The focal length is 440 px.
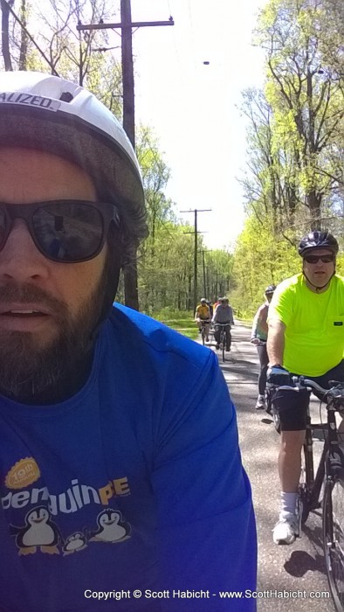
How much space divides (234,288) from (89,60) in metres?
48.1

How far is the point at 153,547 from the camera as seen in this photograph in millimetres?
1155

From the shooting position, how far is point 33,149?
1.28 m

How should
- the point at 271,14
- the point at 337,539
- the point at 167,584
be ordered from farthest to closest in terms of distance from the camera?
the point at 271,14 → the point at 337,539 → the point at 167,584

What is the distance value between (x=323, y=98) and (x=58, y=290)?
75.2ft

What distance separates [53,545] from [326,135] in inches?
862

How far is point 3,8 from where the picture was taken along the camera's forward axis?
12.5 m

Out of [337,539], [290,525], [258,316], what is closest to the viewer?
[337,539]

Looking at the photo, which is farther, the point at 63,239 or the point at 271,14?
the point at 271,14

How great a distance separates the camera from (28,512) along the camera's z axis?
1.08 metres

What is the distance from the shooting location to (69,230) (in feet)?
4.13

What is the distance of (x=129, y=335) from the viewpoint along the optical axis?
1.38 metres

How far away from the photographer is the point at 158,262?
1428 inches

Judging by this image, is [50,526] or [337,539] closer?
[50,526]

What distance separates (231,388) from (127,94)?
6779mm

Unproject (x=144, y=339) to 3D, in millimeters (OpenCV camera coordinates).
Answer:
(-84, 103, 1345)

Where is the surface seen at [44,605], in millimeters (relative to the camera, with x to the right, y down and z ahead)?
(-323, 755, 1105)

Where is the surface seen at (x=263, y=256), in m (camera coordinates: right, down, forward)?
(6.23, -3.37, 29.92)

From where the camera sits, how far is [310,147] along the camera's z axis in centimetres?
2067

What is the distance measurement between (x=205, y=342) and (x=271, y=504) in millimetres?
14109

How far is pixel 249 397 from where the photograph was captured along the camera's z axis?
795 centimetres

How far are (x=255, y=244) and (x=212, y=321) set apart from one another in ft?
63.1
